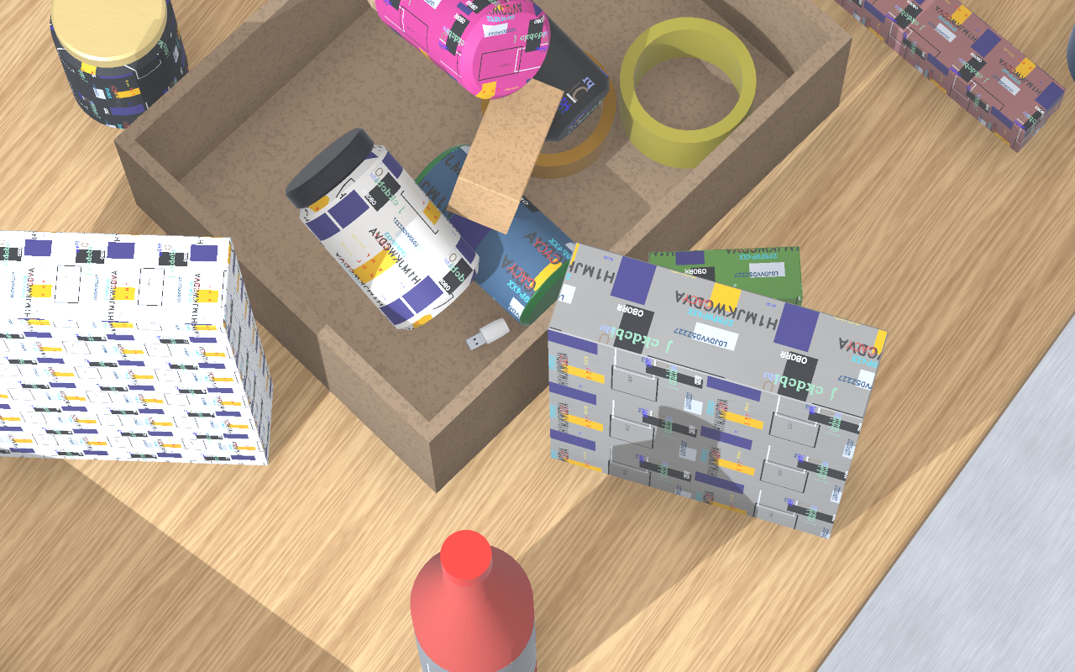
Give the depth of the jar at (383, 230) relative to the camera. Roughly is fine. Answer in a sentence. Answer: The camera is separated from the jar at (383, 230) by 7 feet.
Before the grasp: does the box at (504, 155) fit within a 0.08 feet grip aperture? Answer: No
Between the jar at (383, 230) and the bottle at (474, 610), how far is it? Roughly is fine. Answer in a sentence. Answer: A straight line from the bottle at (474, 610) to the jar at (383, 230) would be 1 foot long.
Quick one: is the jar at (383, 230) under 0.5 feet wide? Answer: Yes
